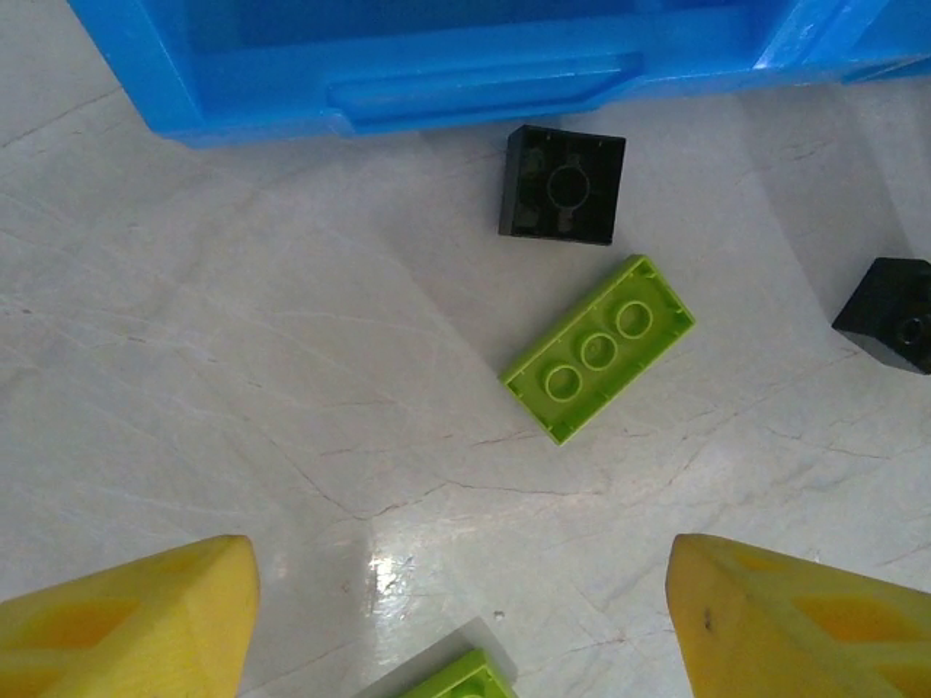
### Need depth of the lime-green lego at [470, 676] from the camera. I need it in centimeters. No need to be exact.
The depth is 22 cm.

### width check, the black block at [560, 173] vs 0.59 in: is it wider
Yes.

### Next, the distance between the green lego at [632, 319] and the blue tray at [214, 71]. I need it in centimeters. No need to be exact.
I'd say 14 cm.

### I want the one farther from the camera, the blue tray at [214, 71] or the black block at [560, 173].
The black block is deeper.

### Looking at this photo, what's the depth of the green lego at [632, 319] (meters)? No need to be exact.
0.20 m.

